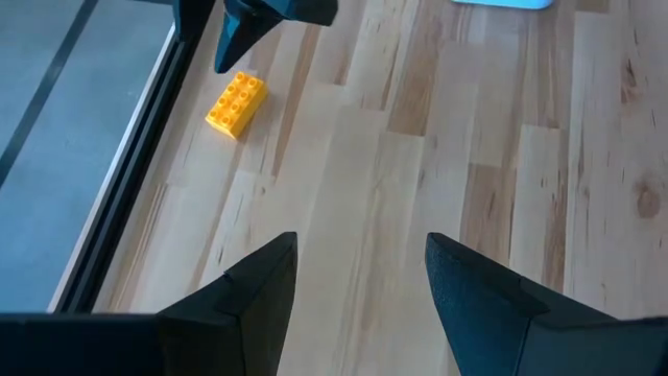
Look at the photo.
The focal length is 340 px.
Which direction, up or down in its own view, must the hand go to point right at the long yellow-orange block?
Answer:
up
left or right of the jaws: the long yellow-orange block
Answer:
left
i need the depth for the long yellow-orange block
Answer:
around 13.5in
